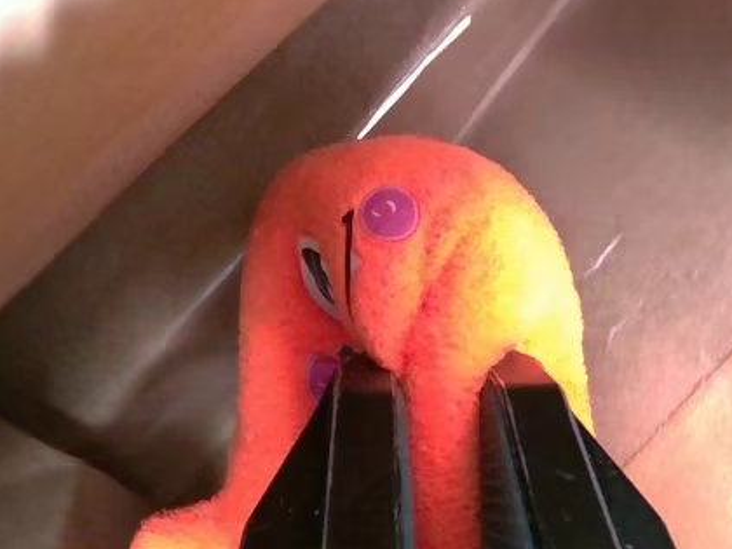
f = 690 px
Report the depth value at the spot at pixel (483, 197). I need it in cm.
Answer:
9.4
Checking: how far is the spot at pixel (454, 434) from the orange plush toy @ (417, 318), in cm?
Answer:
1.6
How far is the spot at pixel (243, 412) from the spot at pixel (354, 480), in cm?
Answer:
5.1
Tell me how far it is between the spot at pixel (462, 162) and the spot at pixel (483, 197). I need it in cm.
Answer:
0.8
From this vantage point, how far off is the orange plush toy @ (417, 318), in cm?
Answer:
8.8
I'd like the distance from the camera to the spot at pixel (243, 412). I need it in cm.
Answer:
11.7
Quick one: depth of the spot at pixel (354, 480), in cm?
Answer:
7.0
